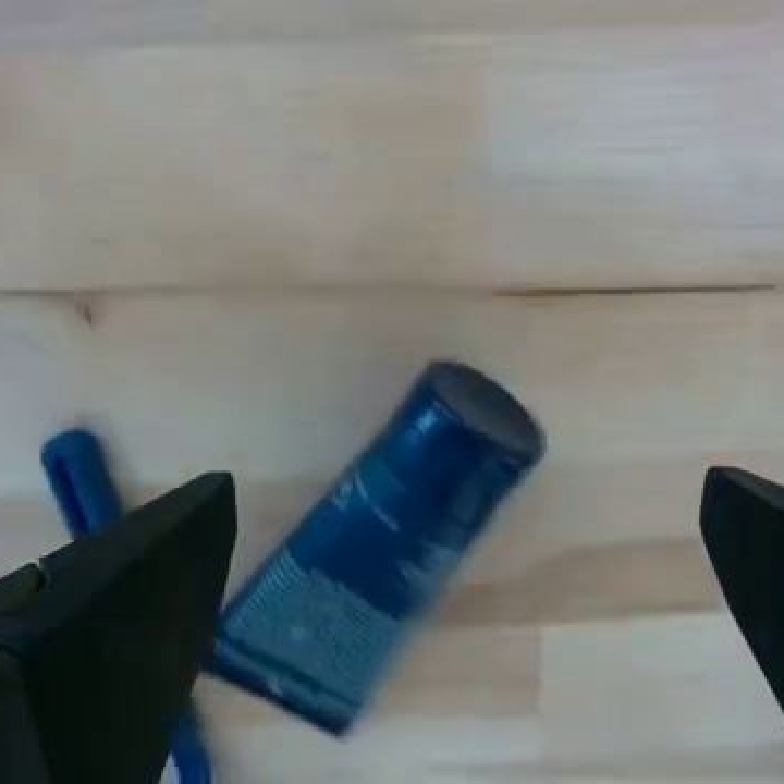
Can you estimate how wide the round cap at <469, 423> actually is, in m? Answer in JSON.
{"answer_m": 0.026}
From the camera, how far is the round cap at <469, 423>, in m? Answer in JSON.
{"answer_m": 0.129}
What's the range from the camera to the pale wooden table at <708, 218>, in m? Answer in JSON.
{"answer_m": 0.145}
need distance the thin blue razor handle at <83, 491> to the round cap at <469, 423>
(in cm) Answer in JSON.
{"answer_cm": 8.7}
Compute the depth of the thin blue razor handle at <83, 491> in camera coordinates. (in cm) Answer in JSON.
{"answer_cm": 15.4}
